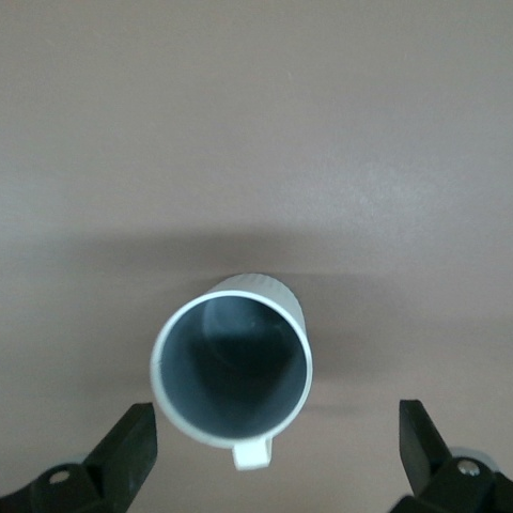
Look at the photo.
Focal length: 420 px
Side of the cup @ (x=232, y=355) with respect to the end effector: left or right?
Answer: left
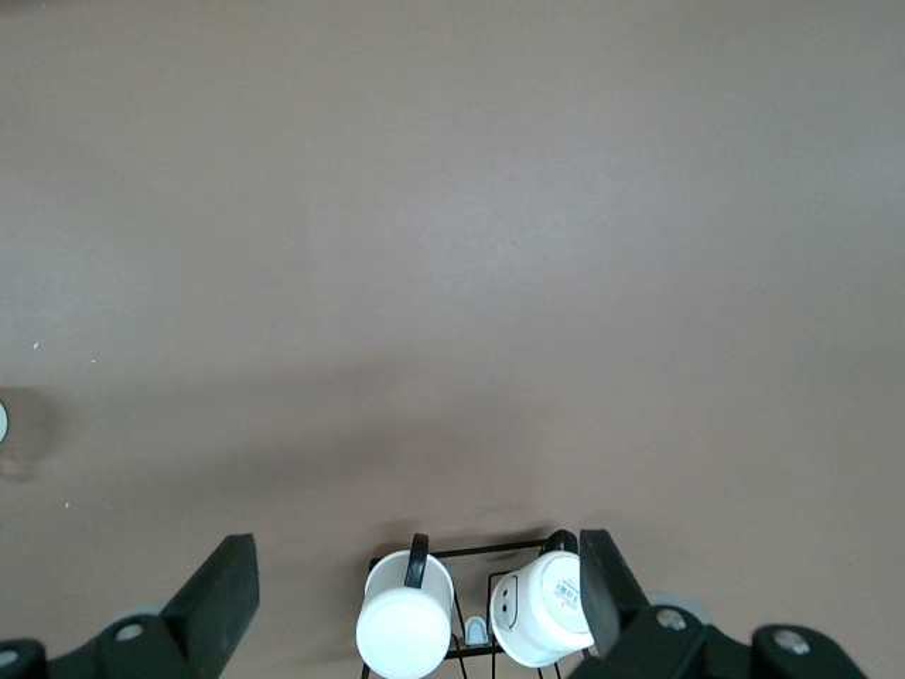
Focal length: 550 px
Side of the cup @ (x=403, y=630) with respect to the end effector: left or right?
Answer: left
